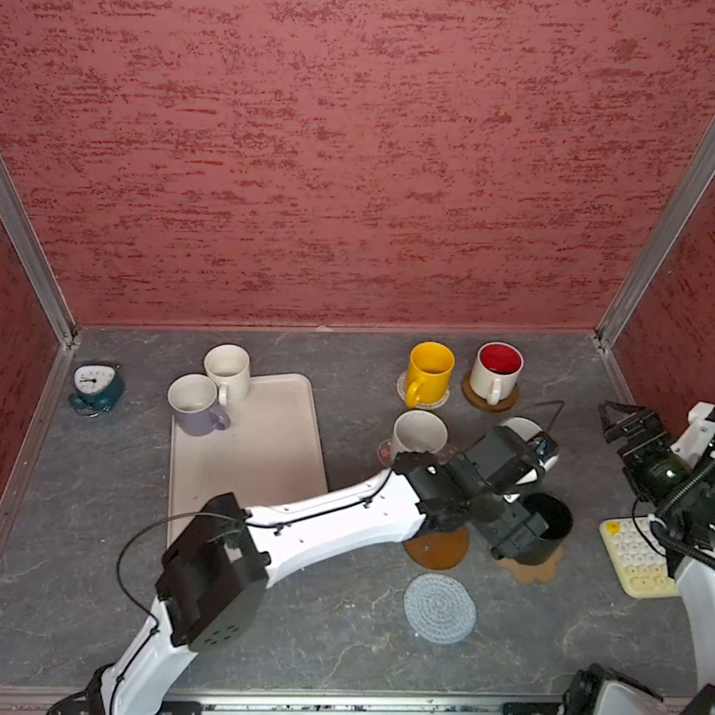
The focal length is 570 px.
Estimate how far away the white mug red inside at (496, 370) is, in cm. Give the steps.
Physical size ≈ 12.3 cm
Endpoints: (487, 399), (506, 340)
Size in the image = √((506 - 487)² + (399 - 340)²) = 62 px
Distance = focal length × physical size / size in the image = 570 × 12.3 / 62 = 113.1 cm
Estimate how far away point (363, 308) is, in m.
1.23
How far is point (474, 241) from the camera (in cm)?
108.6
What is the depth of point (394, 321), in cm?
125.6
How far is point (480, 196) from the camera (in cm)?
101.0
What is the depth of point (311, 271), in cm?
114.4
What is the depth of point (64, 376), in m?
1.19
